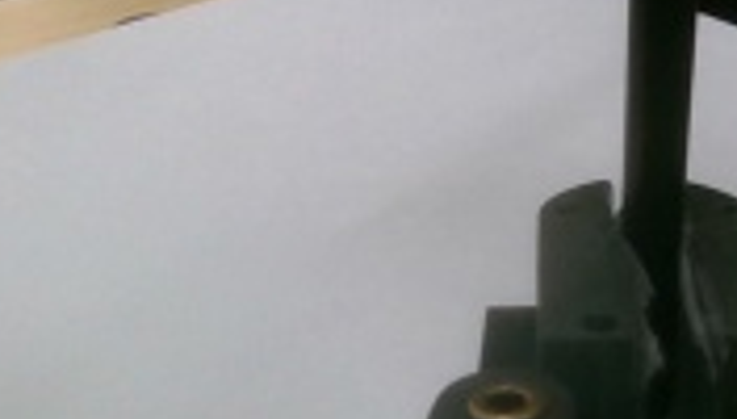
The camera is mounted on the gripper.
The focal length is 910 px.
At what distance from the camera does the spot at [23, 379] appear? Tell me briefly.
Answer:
28.9 cm from the camera.
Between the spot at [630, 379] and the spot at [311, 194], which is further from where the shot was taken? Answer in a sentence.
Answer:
The spot at [311, 194] is the more distant one.
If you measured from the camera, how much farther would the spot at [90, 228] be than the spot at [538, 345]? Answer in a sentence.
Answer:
The spot at [90, 228] sits 27.2 cm further back.
